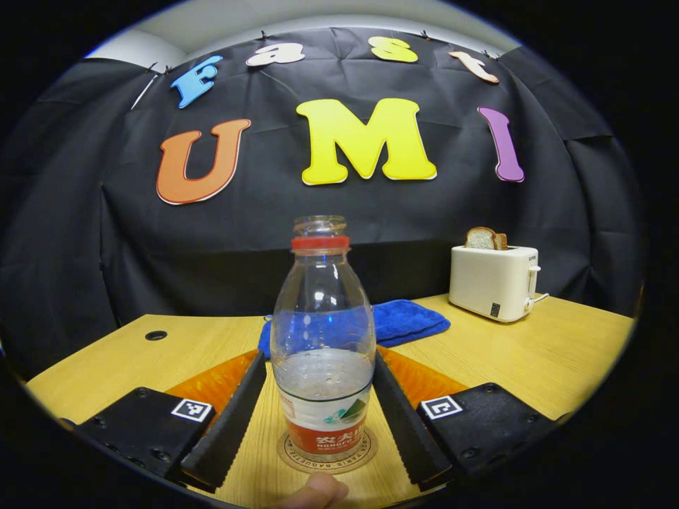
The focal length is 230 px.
Prompt: I want to know how far the folded blue towel at <408, 319> is from the surface at <214, 414>. Measure in inches.
Response: roughly 14.0 inches

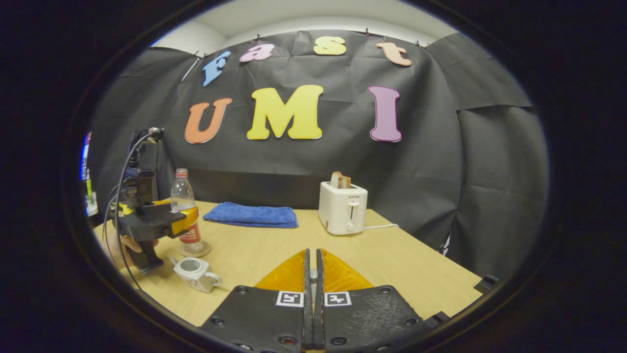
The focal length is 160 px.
Prompt: I want to know how far the bottle at <183, 196> is from the white toaster at <342, 208>. Measure in inches.
Response: roughly 16.3 inches

